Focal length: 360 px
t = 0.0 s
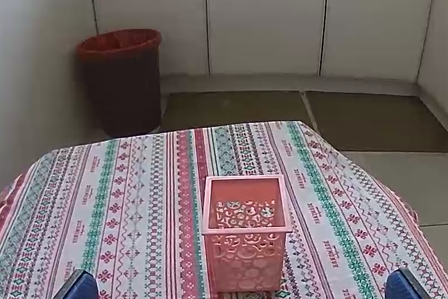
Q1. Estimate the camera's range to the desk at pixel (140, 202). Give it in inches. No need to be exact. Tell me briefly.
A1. Roughly 19 in from the viewpoint.

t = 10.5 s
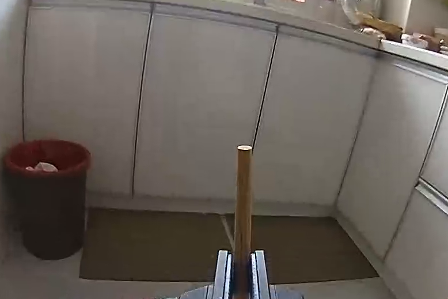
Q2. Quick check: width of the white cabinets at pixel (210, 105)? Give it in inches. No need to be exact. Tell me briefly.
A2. Around 16 in across.

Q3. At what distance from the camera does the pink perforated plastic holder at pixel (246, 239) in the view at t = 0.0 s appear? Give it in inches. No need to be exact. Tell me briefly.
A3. 12 in from the camera.

